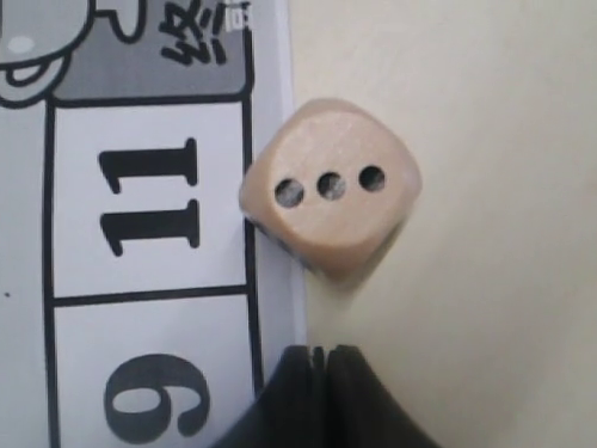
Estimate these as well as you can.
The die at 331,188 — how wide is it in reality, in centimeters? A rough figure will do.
3 centimeters
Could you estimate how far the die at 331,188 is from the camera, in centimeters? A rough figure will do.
11 centimeters
